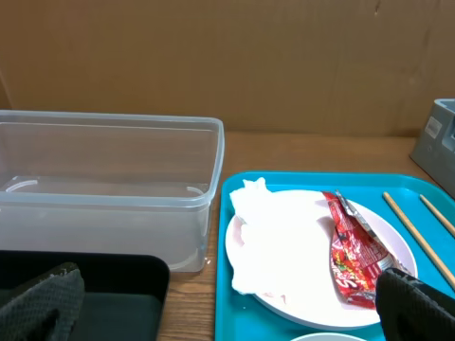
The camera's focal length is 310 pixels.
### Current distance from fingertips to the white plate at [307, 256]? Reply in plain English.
It measures 24.5 centimeters.

